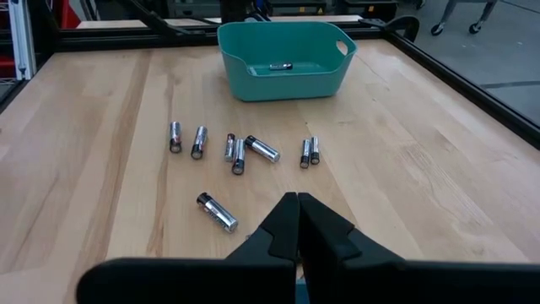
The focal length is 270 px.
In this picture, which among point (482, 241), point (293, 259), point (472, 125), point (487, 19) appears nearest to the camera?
point (293, 259)

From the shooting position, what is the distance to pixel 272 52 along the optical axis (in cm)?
50.9

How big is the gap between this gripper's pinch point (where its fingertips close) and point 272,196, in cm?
18.6

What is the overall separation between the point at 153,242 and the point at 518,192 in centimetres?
39.9

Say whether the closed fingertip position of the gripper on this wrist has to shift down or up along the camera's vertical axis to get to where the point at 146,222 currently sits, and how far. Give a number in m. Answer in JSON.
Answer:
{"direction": "down", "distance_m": 0.048}

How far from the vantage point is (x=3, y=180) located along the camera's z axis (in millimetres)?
291

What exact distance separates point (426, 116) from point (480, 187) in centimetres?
14.2

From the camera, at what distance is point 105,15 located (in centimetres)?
232.1

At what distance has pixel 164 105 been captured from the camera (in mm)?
411

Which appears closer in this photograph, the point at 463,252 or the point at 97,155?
the point at 463,252

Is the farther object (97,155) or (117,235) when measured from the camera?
(97,155)

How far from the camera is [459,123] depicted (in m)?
0.411

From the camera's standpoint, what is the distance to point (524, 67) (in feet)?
8.662

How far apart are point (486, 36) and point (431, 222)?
4095 millimetres

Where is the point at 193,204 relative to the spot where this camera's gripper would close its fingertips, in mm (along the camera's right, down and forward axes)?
(-91, 34, 171)

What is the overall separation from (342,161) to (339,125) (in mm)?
77

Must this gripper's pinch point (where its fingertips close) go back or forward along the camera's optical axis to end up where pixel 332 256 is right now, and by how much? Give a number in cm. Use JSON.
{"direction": "back", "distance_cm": 4.7}

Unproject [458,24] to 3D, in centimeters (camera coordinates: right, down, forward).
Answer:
(241.9, -167.4, 351.2)

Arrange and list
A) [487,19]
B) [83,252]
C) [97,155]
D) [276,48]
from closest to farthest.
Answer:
[83,252] < [97,155] < [276,48] < [487,19]

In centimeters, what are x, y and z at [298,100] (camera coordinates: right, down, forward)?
(4.1, -8.4, 43.6)

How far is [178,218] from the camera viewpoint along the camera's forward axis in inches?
10.52

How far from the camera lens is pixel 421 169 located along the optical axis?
13.16 inches

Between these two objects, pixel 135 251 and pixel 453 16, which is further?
pixel 453 16

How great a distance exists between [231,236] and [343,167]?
15.6cm

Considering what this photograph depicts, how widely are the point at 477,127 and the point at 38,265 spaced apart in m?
0.550

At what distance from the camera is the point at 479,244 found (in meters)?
0.260

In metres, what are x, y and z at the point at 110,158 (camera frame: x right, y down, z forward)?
(-0.193, 0.005, 0.323)
